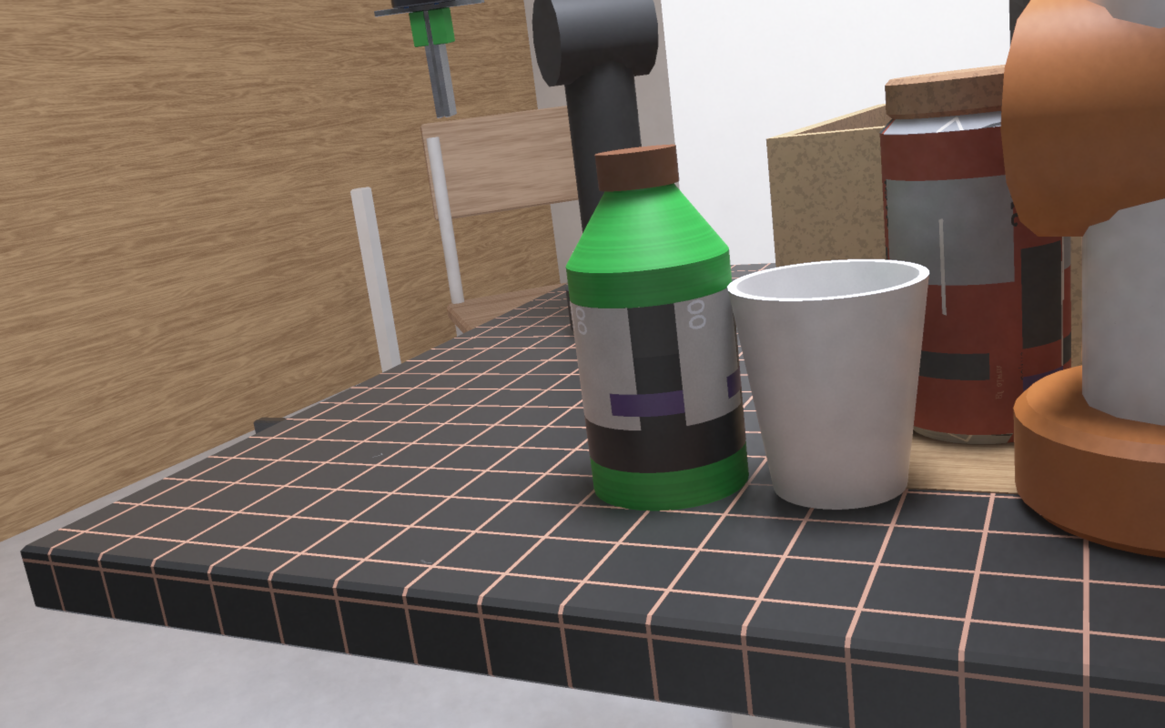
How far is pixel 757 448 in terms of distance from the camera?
1.431 ft

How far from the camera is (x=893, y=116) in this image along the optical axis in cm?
40.1

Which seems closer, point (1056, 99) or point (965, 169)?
point (1056, 99)

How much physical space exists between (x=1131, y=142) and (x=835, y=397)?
116 mm

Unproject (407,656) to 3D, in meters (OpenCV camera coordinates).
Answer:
(-0.060, 0.100, 0.354)

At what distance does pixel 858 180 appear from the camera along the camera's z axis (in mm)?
486

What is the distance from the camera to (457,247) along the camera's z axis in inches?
160.77

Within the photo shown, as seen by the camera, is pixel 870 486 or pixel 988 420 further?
pixel 988 420

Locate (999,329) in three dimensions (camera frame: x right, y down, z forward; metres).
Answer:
(0.156, -0.013, 0.389)

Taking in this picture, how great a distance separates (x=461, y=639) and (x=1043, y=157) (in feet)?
0.768

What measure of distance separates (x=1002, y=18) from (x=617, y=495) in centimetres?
79.5

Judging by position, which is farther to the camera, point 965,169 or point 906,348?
point 965,169

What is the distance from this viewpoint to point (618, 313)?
368 mm

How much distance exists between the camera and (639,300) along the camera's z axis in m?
0.364

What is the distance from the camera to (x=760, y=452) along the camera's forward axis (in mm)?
430

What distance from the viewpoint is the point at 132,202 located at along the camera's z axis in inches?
110.68

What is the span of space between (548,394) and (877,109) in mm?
302
